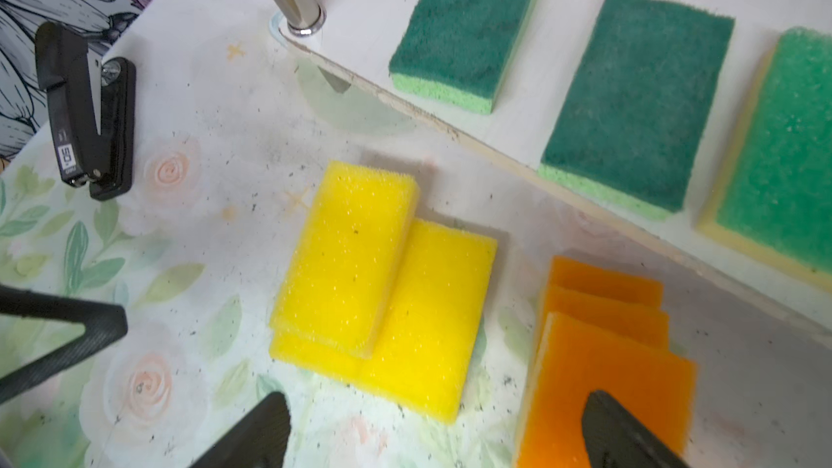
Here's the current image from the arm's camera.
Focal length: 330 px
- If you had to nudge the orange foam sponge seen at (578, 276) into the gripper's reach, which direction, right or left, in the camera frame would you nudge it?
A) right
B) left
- B
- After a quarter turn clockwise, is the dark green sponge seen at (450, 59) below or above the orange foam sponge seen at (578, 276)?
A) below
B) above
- B
